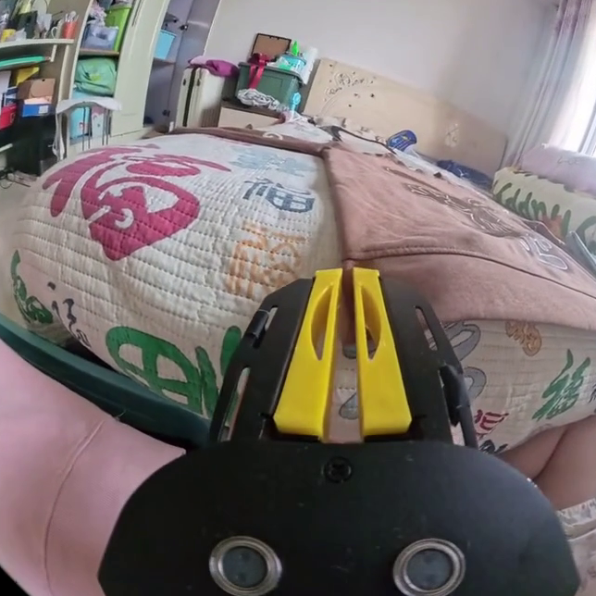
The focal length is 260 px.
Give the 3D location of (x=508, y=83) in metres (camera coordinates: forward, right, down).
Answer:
(1.721, 2.460, -2.587)

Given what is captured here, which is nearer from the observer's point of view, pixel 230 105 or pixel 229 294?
pixel 229 294

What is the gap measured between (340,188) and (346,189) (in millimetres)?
10

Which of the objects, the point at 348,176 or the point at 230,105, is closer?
the point at 348,176

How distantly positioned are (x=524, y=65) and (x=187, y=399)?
4221 millimetres

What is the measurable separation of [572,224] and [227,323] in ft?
5.812

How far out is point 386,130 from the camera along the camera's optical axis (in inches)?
96.48

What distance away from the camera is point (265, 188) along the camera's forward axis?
0.355 metres

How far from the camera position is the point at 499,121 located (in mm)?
2062

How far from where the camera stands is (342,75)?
7.242ft

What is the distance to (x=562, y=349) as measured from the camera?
0.884 ft

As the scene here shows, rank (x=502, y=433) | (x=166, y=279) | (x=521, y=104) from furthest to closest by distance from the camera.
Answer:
(x=521, y=104) → (x=502, y=433) → (x=166, y=279)

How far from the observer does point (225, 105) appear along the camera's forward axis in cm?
209.6

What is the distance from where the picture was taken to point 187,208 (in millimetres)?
289

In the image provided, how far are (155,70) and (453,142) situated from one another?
156.72 inches

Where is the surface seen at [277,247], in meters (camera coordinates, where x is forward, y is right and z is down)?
(0.282, -0.024, -0.055)

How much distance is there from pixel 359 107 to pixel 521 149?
195.5cm

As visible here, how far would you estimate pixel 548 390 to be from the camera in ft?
0.936

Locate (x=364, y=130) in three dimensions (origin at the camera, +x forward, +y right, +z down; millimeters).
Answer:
(2347, 658, -1800)

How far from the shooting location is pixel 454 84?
197.6cm

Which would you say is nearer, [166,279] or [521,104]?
[166,279]

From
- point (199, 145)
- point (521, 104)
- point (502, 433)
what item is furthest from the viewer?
point (521, 104)

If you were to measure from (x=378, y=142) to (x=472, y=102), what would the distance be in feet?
4.913
